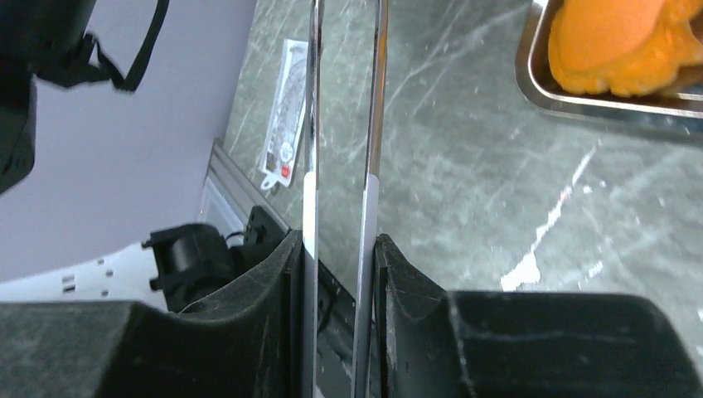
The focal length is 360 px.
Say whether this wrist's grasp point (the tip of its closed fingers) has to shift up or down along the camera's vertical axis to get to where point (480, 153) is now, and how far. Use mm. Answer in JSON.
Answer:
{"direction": "up", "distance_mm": 51}

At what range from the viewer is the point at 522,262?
0.798ft

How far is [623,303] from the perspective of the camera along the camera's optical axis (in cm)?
3.4

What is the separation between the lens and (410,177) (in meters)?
0.316

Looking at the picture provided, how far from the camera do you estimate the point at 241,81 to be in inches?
22.13

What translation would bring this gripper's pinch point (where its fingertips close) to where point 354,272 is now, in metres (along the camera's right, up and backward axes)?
(0.002, -0.058, -0.217)

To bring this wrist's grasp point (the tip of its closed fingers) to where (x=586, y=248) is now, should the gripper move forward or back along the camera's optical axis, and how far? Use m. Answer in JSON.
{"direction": "forward", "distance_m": 0.067}

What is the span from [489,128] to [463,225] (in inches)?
2.94

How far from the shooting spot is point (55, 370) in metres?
0.031

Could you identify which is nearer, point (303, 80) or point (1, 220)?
point (303, 80)

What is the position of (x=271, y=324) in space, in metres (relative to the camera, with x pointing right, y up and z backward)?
(-0.022, -0.032, -0.090)

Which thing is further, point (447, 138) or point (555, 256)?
point (447, 138)

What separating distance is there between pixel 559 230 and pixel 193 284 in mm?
305

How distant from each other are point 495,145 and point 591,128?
0.200ft

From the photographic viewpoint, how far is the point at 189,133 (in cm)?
59.3

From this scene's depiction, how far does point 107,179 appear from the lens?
55.0 cm

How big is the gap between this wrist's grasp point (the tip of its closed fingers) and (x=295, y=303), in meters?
0.036

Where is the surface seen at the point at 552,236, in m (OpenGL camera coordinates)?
(0.125, -0.025, -0.230)

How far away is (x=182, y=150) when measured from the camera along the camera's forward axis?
60.1 cm

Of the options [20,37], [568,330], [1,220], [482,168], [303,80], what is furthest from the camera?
[1,220]

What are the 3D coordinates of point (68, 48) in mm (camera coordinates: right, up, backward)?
(-141, 72, -173)

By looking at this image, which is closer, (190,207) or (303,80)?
(303,80)

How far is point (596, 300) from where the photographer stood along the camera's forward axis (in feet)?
0.112

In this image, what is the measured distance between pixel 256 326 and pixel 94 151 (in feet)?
1.907

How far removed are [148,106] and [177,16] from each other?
136 mm

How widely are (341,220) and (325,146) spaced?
0.087m

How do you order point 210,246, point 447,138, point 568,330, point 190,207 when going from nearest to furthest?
point 568,330, point 447,138, point 210,246, point 190,207
